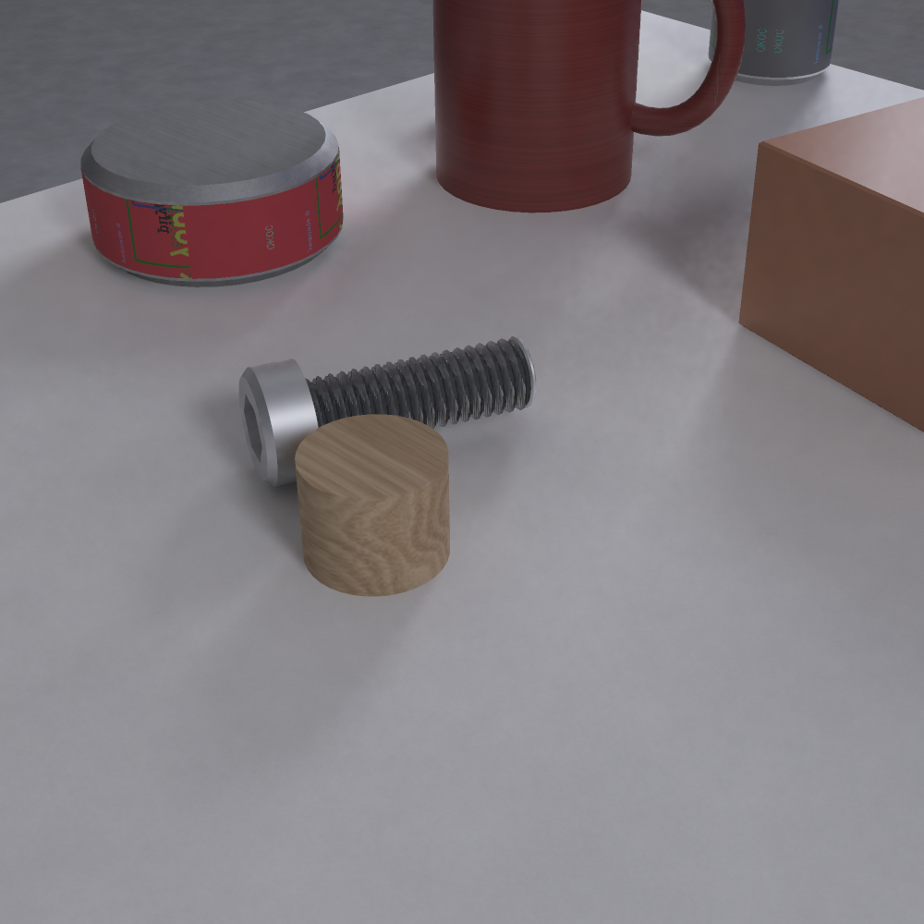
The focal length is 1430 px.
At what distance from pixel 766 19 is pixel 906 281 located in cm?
26.4

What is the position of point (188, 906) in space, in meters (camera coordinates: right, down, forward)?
(-0.049, 0.080, 0.257)

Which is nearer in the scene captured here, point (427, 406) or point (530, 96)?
point (427, 406)

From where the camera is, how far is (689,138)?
567mm

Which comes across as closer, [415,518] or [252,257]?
[415,518]

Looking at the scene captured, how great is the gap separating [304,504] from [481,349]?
76 mm

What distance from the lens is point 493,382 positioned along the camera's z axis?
14.68 inches

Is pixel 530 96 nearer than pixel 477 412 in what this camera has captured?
No

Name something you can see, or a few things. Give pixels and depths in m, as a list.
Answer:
- bolt (379,392): 0.362 m
- can (213,192): 0.442 m

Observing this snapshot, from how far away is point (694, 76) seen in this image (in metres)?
0.63

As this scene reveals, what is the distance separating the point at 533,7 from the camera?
468 millimetres

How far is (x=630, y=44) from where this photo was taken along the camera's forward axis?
49.3 centimetres

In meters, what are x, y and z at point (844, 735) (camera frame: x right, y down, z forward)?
(0.078, 0.056, 0.291)

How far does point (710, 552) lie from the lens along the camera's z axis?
0.34 meters

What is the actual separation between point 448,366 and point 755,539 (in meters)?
0.09

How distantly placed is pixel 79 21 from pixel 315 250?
11.559 feet

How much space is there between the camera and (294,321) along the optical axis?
1.450 feet

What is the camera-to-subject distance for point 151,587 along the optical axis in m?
0.33
